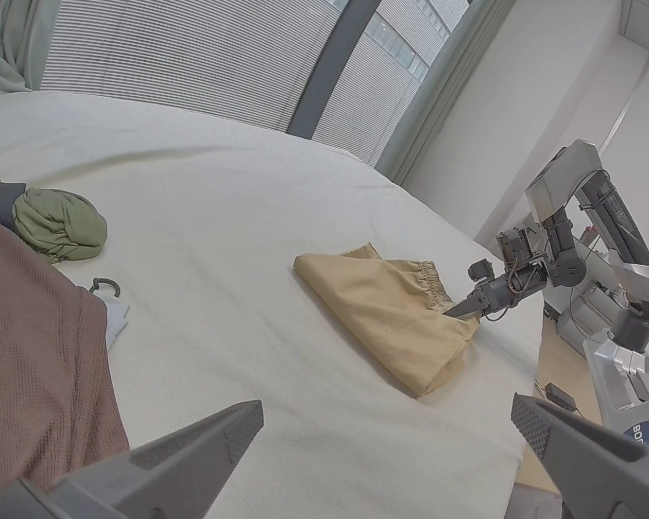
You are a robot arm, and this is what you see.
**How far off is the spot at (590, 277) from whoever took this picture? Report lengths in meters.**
1.586m

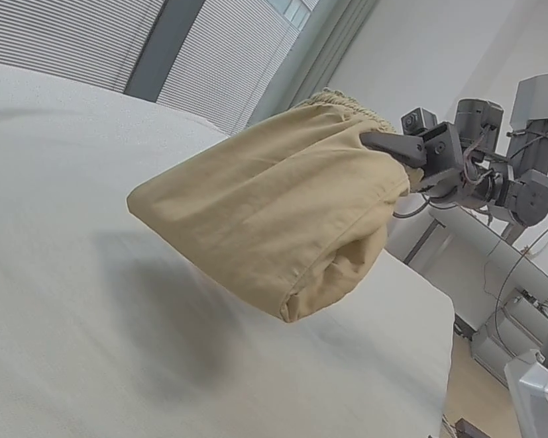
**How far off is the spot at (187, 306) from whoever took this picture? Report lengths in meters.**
0.364m

